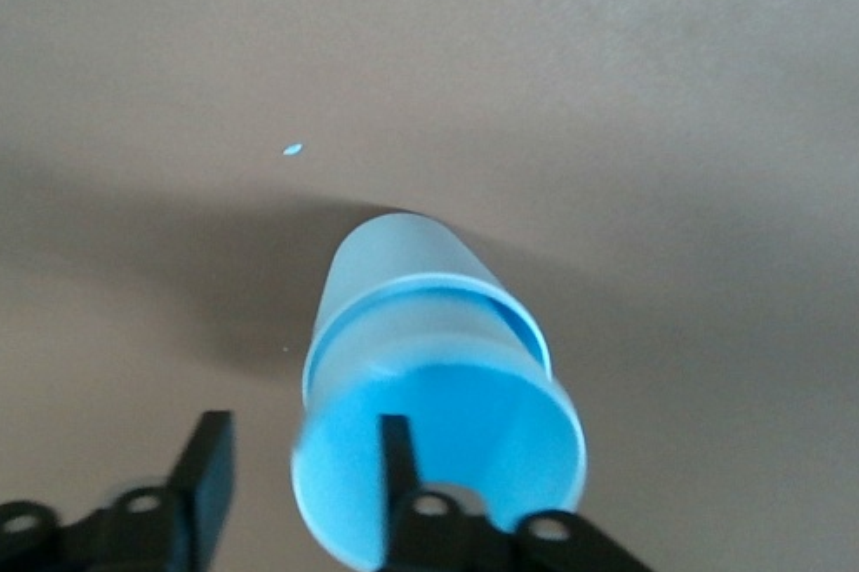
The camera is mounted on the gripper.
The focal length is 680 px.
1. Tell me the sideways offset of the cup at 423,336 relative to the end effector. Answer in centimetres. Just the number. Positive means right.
3.0
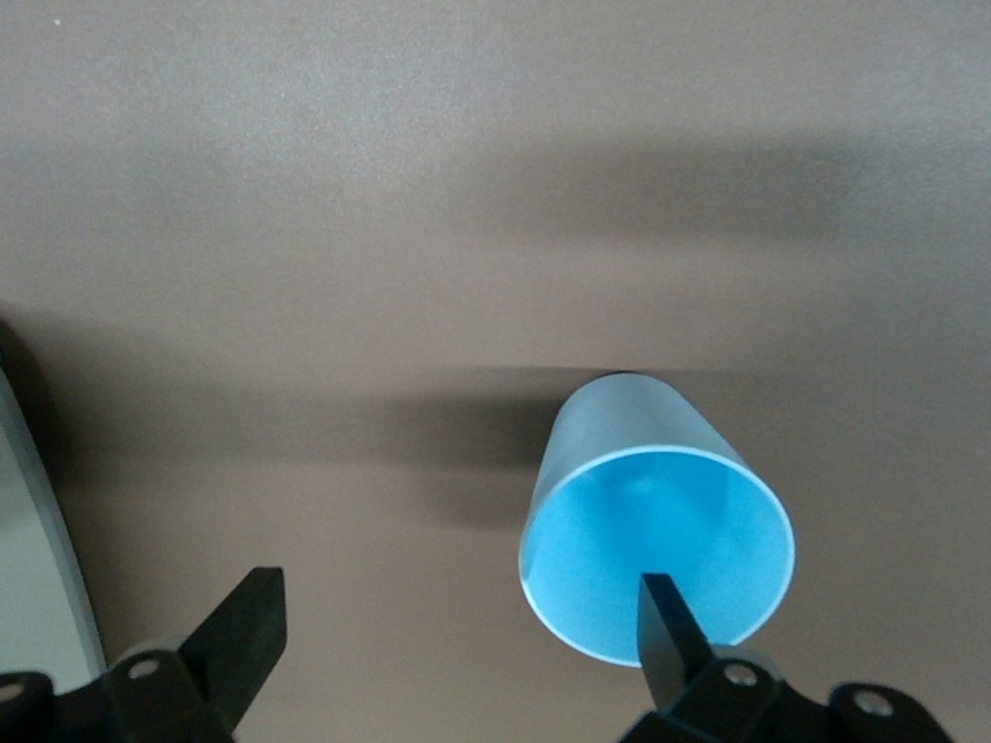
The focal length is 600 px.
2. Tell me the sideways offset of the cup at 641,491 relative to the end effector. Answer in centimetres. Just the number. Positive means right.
6.9
